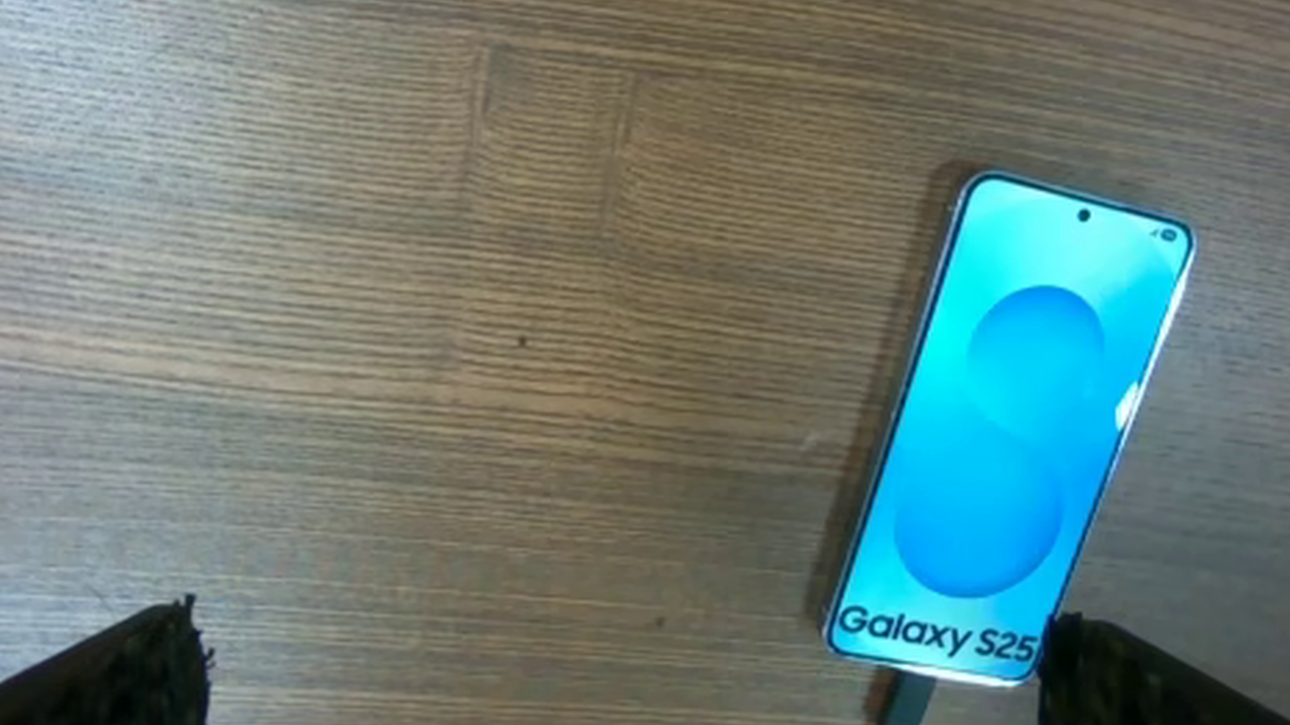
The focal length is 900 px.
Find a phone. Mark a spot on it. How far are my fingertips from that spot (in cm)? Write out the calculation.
Where the fingertips would meet: at (632, 664), depth ≈ 9.5 cm
Phone: at (1061, 278), depth ≈ 24.4 cm
Forward = object depth − fingertip depth = 24.4 − 9.5 = 14.9 cm
Right of the fingertips ≈ 11.6 cm
Down from the fingertips ≈ -5.2 cm
Total distance = √(forward² + right² + down²) = √(14.9² + 11.6² + (-5.2)²) = 19.6 cm
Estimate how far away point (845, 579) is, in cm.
26.1
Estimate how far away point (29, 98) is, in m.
0.214
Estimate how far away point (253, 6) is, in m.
0.215
